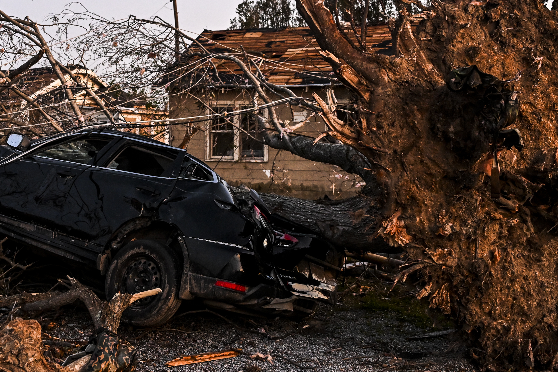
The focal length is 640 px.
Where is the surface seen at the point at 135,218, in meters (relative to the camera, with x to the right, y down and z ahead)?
(-1.33, 0.30, 5.89)

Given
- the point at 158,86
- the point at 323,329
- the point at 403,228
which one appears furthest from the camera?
the point at 158,86

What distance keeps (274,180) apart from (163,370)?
420 inches

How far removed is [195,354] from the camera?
5665 mm

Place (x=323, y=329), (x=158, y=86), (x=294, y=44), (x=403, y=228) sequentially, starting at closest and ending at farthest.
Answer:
(x=403, y=228) < (x=323, y=329) < (x=158, y=86) < (x=294, y=44)

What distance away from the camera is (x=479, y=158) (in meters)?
5.51

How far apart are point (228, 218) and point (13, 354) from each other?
256cm

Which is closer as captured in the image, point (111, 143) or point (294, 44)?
point (111, 143)

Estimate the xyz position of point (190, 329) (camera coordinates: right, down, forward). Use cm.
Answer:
(-88, 139, 638)

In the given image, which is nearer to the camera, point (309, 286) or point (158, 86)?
point (309, 286)

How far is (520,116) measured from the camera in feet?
19.5

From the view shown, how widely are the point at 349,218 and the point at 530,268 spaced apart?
2754 millimetres

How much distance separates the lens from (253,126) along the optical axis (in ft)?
48.9

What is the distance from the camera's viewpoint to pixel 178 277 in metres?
5.75

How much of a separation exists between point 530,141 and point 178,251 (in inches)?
127

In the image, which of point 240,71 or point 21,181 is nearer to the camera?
point 21,181

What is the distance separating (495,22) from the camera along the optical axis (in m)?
6.02

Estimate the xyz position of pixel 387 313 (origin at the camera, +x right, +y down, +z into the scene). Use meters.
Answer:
(1.19, 1.43, 7.79)

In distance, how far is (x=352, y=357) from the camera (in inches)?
235

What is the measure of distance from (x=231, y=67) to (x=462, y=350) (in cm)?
554

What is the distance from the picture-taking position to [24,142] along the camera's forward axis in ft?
21.7

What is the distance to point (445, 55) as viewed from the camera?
5809 mm

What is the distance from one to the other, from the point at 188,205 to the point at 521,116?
3.02 meters
